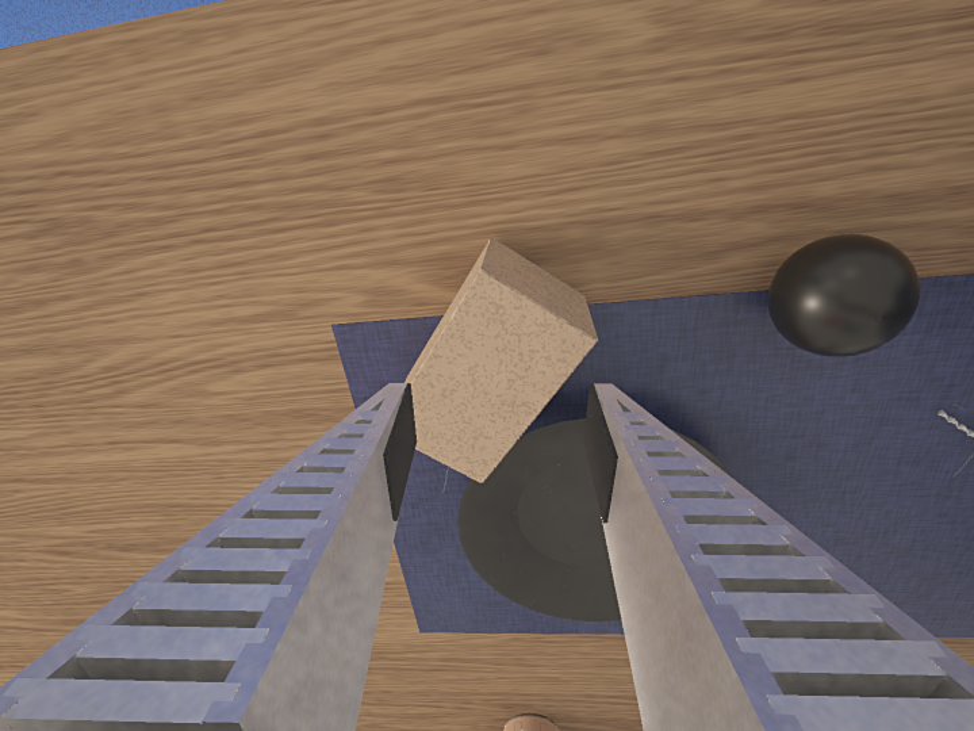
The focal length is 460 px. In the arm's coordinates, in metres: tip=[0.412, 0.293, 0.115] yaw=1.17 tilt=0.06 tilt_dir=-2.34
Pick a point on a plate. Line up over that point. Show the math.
Plate: at (544, 527)
Where the gripper would land: (512, 291)
Gap right in the picture ≈ 0.024 m
Gap up in the picture ≈ -0.187 m
Picture right, in the arm's axes = (cos(yaw), sin(yaw)) = (cos(1.17), sin(1.17)) = (0.390, 0.921)
Picture up, in the arm's axes = (-sin(yaw), cos(yaw)) = (-0.921, 0.390)
Move = gap right · picture right + gap up · picture up = 0.024 · (0.390, 0.921) + (-0.187) · (-0.921, 0.390) = (0.182, -0.051) m
New position = tip + move = (0.412, 0.293) + (0.182, -0.051) = (0.594, 0.242) m
Length of the move = √(0.182² + (-0.051)²) = 0.189 m
Lined up already (within 0.02 m)? 0.189 ≥ 0.02, so no
